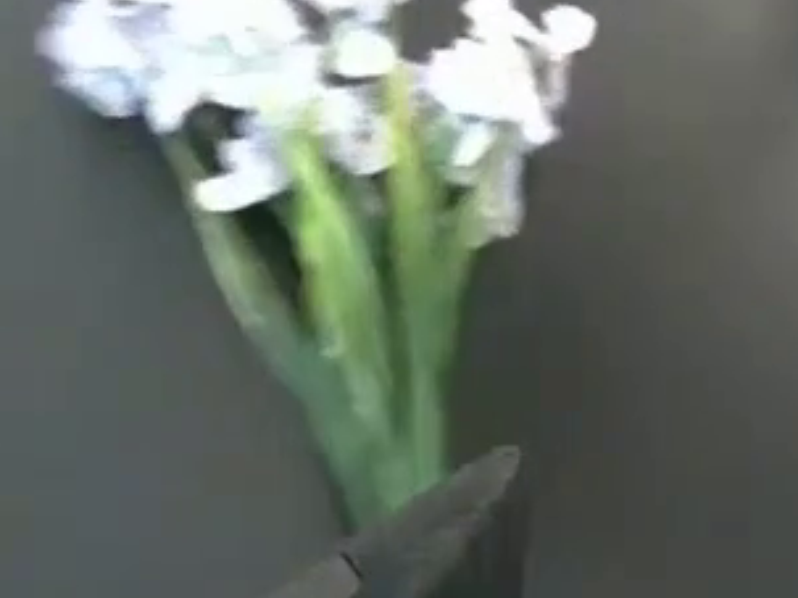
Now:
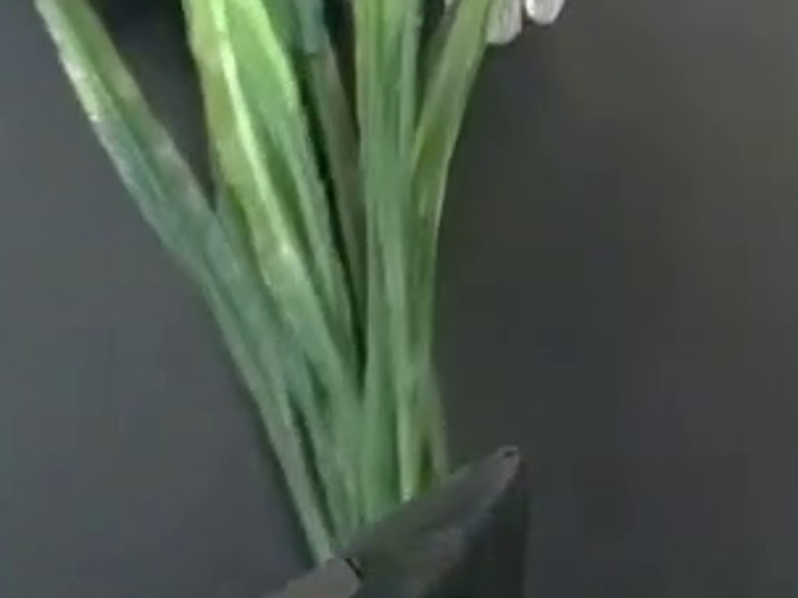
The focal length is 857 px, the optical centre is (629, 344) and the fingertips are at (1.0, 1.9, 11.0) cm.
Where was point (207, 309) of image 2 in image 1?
[303, 415]
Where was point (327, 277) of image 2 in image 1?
[380, 395]
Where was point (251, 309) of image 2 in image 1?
[333, 413]
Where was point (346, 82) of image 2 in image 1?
[392, 277]
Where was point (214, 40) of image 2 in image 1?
[309, 255]
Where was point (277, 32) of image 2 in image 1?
[353, 245]
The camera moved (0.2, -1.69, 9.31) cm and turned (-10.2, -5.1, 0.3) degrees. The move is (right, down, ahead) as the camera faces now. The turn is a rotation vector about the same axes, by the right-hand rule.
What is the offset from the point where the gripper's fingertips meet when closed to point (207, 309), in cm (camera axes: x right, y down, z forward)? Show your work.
Match in image 1: (303, 415)
Lens distortion: small
With the camera's turn undone = (303, 415) rotated by (10.2, 5.1, -0.3) degrees = (388, 264)
Shift in x = 388 - 207 = 181 px
Pixels from centre = 388 - 629 = -241 px
Depth = (focal length × move right - pixels from centre × move ahead) / shift = (857 × 0.2 - (-241) × 9.31) / 181 = (171.4 - (-2243.71)) / 181 = 2415.11 / 181 = 13.3 cm
Right of the camera = (x - centre x) × depth / focal length = (207 - 629) × 13.3 / 857 = -6.5 cm
Down from the camera = (y - centre y) × depth / focal length = (309 - 344) × 13.3 / 857 = -0.5 cm
From the fingertips = (right, down, depth) - fingertips = (-6.5, -0.5, 13.3) - (1.0, 1.9, 11.0) = (-7.5, -2.4, 2.3) cm
Between the fingers? no
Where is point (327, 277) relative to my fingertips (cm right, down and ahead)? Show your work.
Match in image 1: (380, 395)
Lens distortion: small
With the camera's turn undone = (380, 395) rotated by (10.2, 5.1, -0.3) degrees = (460, 243)
Shift in x = 460 - 327 = 133 px
Pixels from centre = 460 - 629 = -169 px
Depth = (focal length × move right - pixels from centre × move ahead) / shift = (857 × 0.2 - (-169) × 9.31) / 133 = (171.4 - (-1573.39)) / 133 = 1744.79 / 133 = 13.1 cm
Right of the camera = (x - centre x) × depth / focal length = (327 - 629) × 13.1 / 857 = -4.6 cm
Down from the camera = (y - centre y) × depth / focal length = (277 - 344) × 13.1 / 857 = -1.0 cm
From the fingertips = (right, down, depth) - fingertips = (-4.6, -1.0, 13.1) - (1.0, 1.9, 11.0) = (-5.6, -2.9, 2.1) cm
Between the fingers? no
